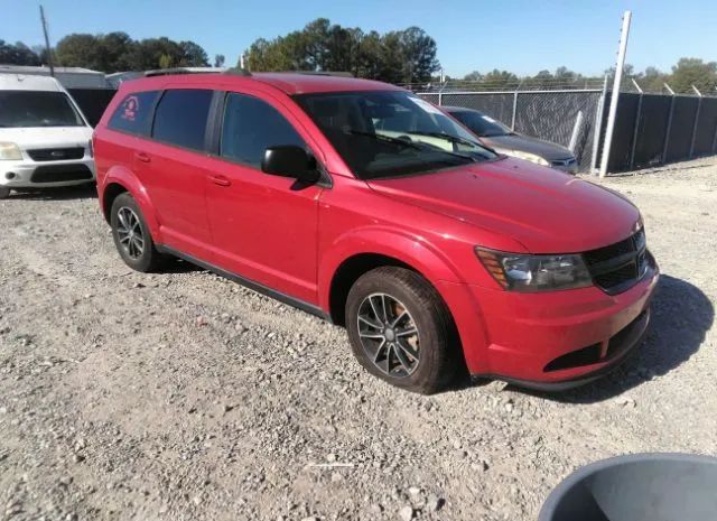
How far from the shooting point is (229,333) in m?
4.20

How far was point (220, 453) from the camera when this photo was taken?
9.41 ft

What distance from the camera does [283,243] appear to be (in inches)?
150

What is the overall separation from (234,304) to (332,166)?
1752 mm

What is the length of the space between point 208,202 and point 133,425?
1.77 meters

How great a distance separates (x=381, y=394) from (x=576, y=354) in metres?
1.11

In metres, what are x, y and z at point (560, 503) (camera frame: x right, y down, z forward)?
(0.60, 0.72, 1.71)

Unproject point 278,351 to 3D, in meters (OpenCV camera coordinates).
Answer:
(-0.54, 0.62, 3.91)

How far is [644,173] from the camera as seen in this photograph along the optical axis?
13602 mm

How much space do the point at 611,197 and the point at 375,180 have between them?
5.02 ft

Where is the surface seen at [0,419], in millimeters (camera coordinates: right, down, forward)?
(-1945, 864, 3133)

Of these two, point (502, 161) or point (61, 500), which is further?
point (502, 161)

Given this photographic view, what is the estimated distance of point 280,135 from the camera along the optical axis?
150 inches

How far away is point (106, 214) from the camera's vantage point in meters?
5.75

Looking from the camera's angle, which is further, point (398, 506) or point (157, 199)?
point (157, 199)

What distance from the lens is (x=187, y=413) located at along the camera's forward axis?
3.20m

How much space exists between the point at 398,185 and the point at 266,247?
1099 millimetres

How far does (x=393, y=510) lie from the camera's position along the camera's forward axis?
2.50 m

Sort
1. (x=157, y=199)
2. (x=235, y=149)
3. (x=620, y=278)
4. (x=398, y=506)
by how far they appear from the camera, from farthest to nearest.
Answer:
(x=157, y=199) → (x=235, y=149) → (x=620, y=278) → (x=398, y=506)

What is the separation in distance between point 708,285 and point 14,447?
5316mm

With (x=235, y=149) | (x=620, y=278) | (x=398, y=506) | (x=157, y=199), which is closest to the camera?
(x=398, y=506)

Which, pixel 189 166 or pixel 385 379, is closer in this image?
pixel 385 379

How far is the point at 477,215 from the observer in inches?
120
